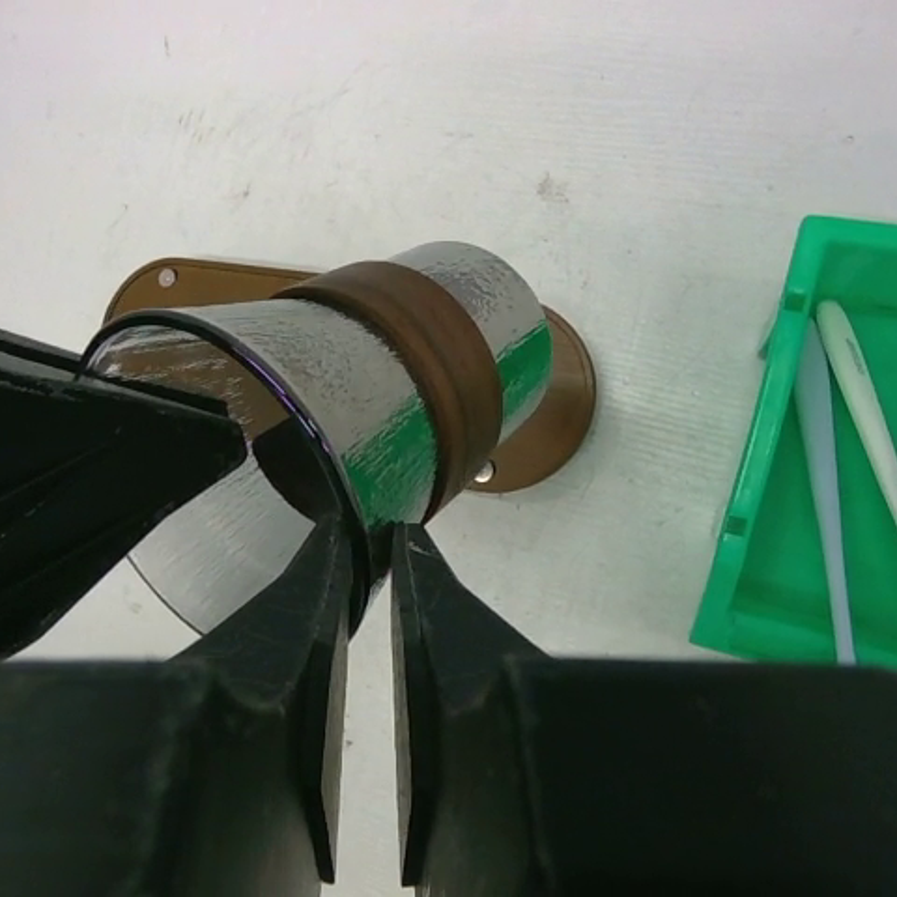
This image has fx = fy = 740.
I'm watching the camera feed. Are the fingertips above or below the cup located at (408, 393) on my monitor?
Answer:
In the 2D image, the fingertips are below the cup located at (408, 393).
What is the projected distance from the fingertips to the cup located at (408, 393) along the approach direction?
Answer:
It's 2.7 centimeters.
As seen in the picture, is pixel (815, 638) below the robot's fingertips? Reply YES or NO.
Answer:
YES.
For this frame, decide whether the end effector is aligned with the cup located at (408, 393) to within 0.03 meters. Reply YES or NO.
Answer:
YES
